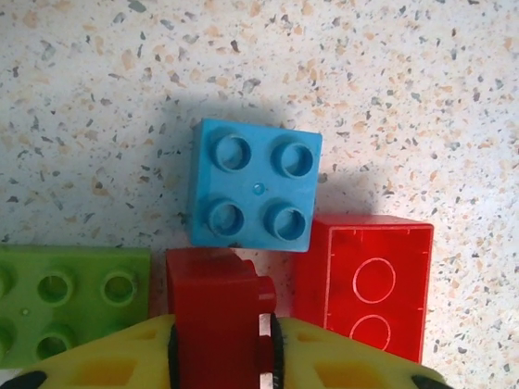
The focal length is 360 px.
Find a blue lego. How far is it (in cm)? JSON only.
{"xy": [254, 173], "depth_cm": 9.0}
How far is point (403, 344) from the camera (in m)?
0.100
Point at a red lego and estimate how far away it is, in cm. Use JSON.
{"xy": [361, 277], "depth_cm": 9.7}
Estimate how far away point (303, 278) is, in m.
0.107
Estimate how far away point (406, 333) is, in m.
0.099
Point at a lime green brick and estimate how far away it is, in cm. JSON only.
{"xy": [6, 307], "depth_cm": 9.1}
